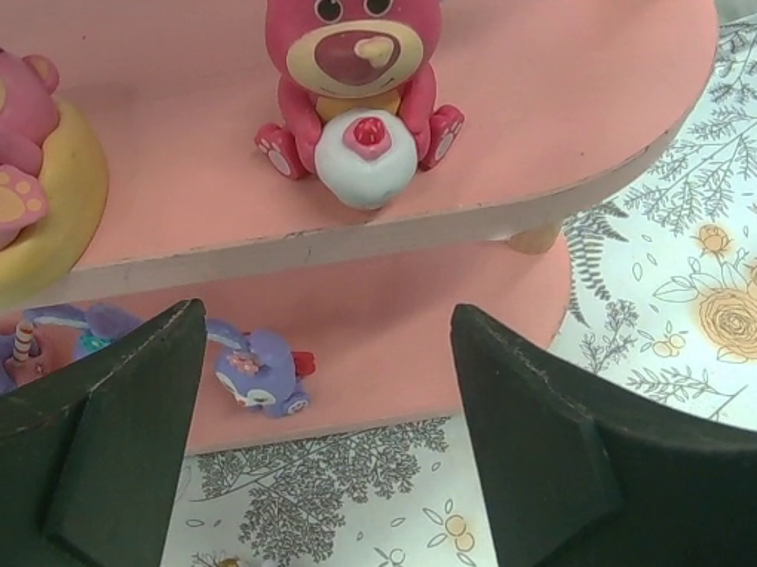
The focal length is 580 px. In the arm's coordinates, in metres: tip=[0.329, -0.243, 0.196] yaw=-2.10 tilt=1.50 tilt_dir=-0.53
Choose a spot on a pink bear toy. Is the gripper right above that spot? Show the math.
Pink bear toy: pixel (352, 17)
Going straight down, the gripper lands at: (345, 483)
Error right in the image ~ 0.009 m
Error up in the image ~ 0.028 m
Image right, in the arm's axes = (cos(yaw), sin(yaw)) = (cos(-2.10), sin(-2.10)) = (-0.505, -0.863)
Image up, in the arm's axes = (-sin(yaw), cos(yaw)) = (0.863, -0.505)
Move = error right * image right + error up * image up = 0.009 * (-0.505, -0.863) + 0.028 * (0.863, -0.505) = (0.020, -0.022) m
Goal = tip + move = (0.329, -0.243) + (0.020, -0.022) = (0.349, -0.265) m
Length of the move = sqrt(0.020**2 + (-0.022)**2) = 0.030 m
Lined up (within 0.02 m)? 0.030 >= 0.02, so no
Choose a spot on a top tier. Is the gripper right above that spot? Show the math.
Top tier: pixel (570, 69)
Going straight down, the gripper lands at: (345, 483)
Error right in the image ~ 0.070 m
Error up in the image ~ 0.064 m
Image right, in the arm's axes = (cos(yaw), sin(yaw)) = (cos(-2.10), sin(-2.10)) = (-0.505, -0.863)
Image up, in the arm's axes = (-sin(yaw), cos(yaw)) = (0.863, -0.505)
Move = error right * image right + error up * image up = 0.070 * (-0.505, -0.863) + 0.064 * (0.863, -0.505) = (0.020, -0.093) m
Goal = tip + move = (0.329, -0.243) + (0.020, -0.093) = (0.349, -0.336) m
Length of the move = sqrt(0.020**2 + (-0.093)**2) = 0.095 m
Lined up (within 0.02 m)? 0.095 >= 0.02, so no
